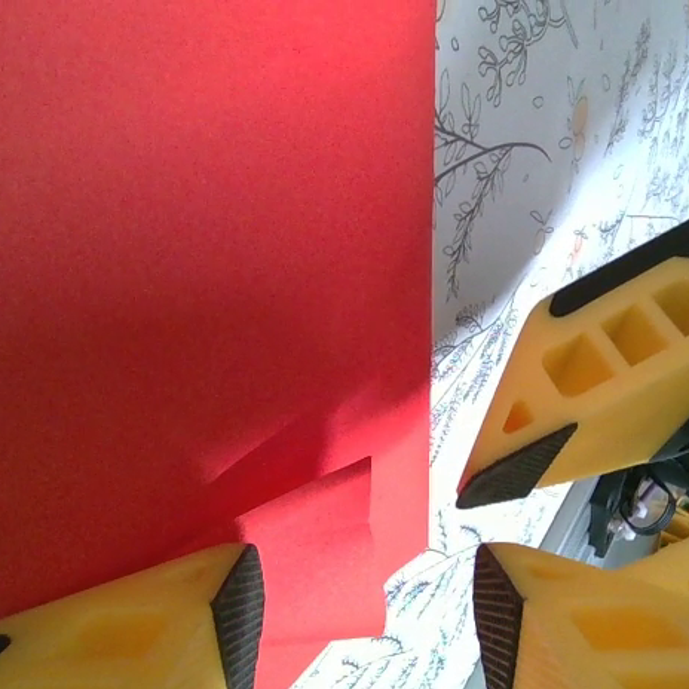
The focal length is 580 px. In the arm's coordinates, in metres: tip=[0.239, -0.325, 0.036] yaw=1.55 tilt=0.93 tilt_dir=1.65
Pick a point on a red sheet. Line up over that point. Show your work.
Red sheet: pixel (155, 219)
Going straight down, the gripper lands at: (294, 531)
Error right in the image ≈ -0.016 m
Error up in the image ≈ 0.057 m
Image right, in the arm's axes = (cos(yaw), sin(yaw)) = (cos(1.55), sin(1.55)) = (0.021, 1.000)
Image up, in the arm's axes = (-sin(yaw), cos(yaw)) = (-1.000, 0.021)
Move = error right × image right + error up × image up = -0.016 × (0.021, 1.000) + 0.057 × (-1.000, 0.021) = (-0.057, -0.015) m
New position = tip + move = (0.239, -0.325) + (-0.057, -0.015) = (0.182, -0.340) m
Length of the move = √((-0.057)² + (-0.015)²) = 0.059 m
Lined up before the move (within 0.02 m)? 0.059 ≥ 0.02, so no
